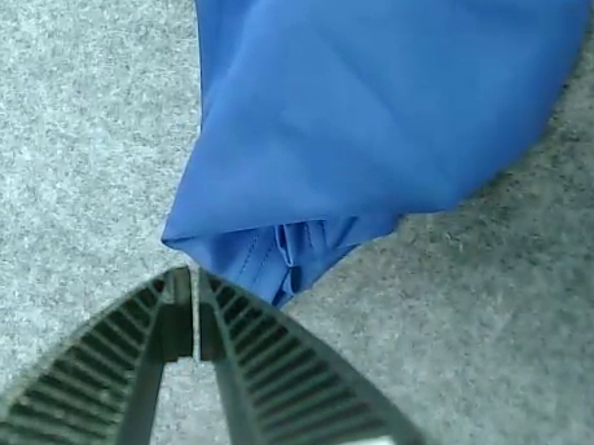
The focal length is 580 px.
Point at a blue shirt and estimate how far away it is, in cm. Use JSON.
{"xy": [382, 66], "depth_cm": 19.2}
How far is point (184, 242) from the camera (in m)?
0.244
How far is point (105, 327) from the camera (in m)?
0.109
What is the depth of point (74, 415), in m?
0.088
